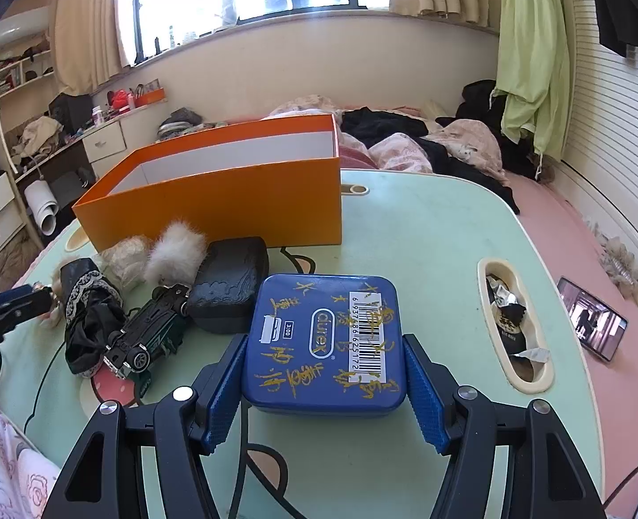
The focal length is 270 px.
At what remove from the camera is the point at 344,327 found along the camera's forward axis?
11.4 centimetres

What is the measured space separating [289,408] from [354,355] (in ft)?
0.111

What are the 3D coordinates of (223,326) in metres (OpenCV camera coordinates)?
(-0.056, 0.039, 0.149)

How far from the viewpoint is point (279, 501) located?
0.085 meters

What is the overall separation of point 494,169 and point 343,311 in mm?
809

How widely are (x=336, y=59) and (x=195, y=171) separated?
117.0 cm

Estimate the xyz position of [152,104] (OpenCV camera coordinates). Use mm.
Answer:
(-928, -870, 1129)

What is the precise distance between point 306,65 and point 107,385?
140.1 cm

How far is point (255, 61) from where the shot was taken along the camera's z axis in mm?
1076

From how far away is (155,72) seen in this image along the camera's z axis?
109.2 cm

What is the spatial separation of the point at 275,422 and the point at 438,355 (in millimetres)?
94

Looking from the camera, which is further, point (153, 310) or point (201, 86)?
point (201, 86)

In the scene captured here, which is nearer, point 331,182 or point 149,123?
point 331,182

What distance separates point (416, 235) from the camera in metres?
0.211

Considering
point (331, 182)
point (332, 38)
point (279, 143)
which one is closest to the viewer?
point (331, 182)

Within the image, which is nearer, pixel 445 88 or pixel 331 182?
pixel 331 182

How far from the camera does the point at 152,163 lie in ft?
0.887

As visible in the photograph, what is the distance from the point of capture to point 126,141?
105.1 cm

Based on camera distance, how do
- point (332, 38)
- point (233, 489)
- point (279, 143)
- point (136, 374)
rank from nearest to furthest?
1. point (233, 489)
2. point (136, 374)
3. point (279, 143)
4. point (332, 38)

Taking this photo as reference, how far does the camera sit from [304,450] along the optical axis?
0.341ft

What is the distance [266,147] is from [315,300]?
208 mm

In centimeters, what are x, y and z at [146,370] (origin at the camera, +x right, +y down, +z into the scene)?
(-10.1, 6.3, 12.6)

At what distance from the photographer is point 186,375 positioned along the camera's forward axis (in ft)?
0.443
